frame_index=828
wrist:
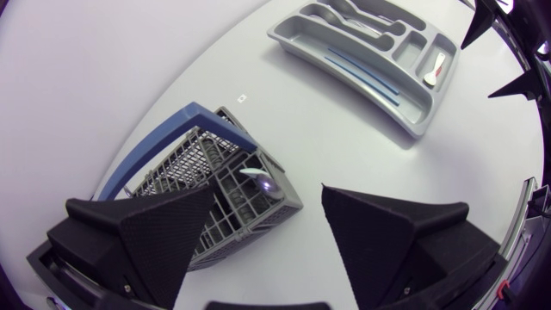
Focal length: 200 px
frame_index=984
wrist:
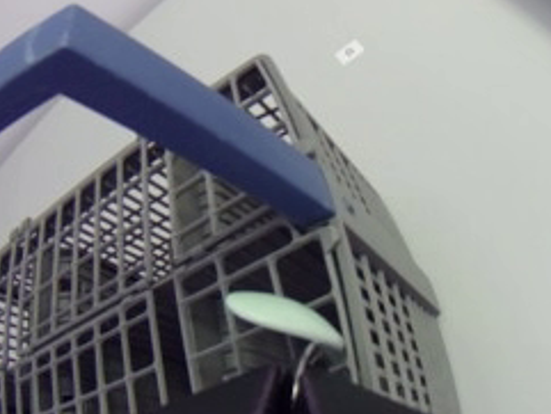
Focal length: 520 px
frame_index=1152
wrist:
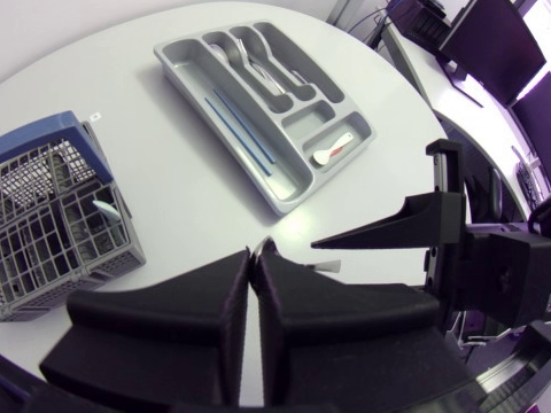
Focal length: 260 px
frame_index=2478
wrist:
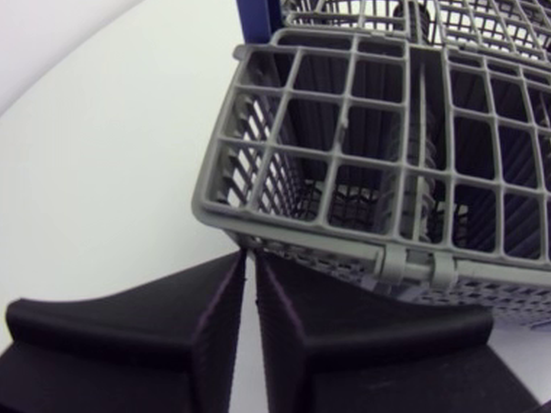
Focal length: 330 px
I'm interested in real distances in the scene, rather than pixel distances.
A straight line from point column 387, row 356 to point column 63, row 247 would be 26.8 cm long.
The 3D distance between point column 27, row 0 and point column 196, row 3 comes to 24.3 cm.
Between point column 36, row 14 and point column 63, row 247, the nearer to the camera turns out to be point column 63, row 247.
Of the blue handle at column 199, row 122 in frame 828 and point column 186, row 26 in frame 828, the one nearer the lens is the blue handle at column 199, row 122 in frame 828.
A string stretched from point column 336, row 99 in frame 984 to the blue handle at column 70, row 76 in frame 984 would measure 25.0 cm.
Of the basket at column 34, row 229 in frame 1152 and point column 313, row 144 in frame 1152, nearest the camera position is the basket at column 34, row 229 in frame 1152.
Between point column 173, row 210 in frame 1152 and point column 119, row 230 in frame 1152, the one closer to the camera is point column 119, row 230 in frame 1152.
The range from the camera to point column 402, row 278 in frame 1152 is 42.4 cm.
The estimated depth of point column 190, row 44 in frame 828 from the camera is 50.4 cm.
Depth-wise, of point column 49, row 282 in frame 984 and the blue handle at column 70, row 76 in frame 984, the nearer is the blue handle at column 70, row 76 in frame 984.
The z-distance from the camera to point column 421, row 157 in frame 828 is 23.6 cm.
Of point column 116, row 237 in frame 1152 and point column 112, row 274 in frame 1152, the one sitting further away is point column 112, row 274 in frame 1152.
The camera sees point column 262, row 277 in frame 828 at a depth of 25.4 cm.
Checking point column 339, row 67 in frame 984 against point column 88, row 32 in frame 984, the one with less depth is point column 88, row 32 in frame 984.
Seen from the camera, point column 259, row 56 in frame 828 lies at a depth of 43.5 cm.
